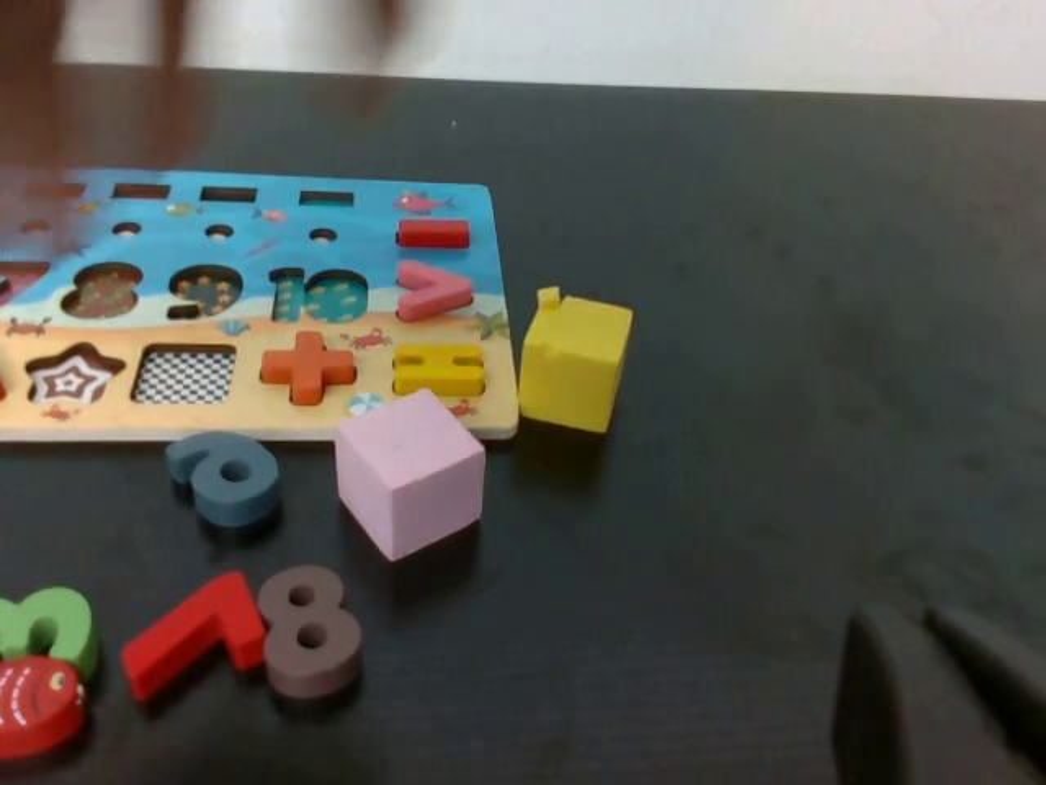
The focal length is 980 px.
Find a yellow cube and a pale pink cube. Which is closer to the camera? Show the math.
Yellow cube: pixel (576, 342), depth ≈ 31.9 cm
Pale pink cube: pixel (412, 465), depth ≈ 26.8 cm
Compare the depths: 26.8 < 31.9
Closer: pale pink cube
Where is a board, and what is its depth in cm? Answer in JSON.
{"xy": [139, 331], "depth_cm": 34.6}
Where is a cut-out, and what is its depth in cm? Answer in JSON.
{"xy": [77, 375], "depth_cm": 32.5}
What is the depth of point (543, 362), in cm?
31.9
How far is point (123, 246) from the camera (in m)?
0.386
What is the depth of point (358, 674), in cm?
24.7
